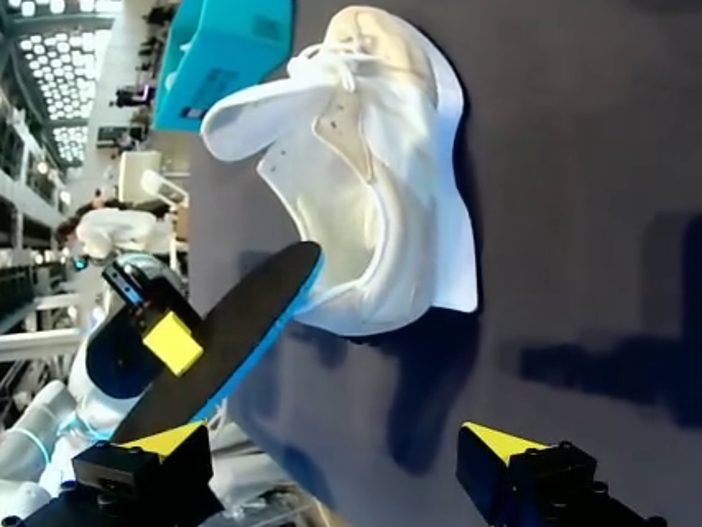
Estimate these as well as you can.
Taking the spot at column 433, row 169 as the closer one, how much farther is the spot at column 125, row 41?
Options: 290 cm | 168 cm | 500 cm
500 cm
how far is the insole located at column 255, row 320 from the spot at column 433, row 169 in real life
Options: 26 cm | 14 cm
14 cm
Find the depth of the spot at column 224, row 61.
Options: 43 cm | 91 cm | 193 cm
43 cm
